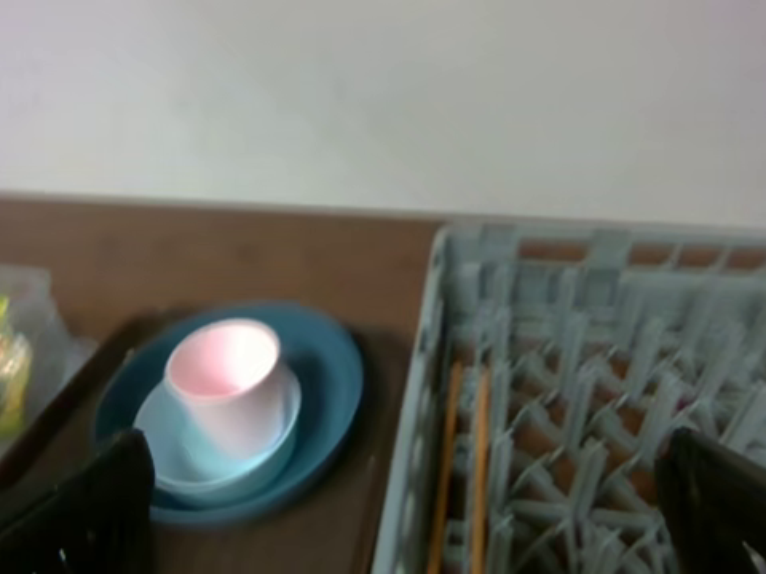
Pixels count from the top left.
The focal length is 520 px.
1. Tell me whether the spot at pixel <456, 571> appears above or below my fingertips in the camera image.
below
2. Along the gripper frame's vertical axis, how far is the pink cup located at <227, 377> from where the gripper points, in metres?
down 0.153 metres
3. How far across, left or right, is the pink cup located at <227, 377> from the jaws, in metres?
left 0.130 metres
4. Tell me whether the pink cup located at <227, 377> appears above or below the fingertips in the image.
above
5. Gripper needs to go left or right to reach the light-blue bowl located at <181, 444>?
left
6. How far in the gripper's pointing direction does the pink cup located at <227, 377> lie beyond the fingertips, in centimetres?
25.2 centimetres
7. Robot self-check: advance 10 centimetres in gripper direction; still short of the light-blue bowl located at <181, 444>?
yes
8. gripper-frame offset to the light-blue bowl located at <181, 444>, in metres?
left 0.169 metres / down 0.207 metres / forward 0.239 metres
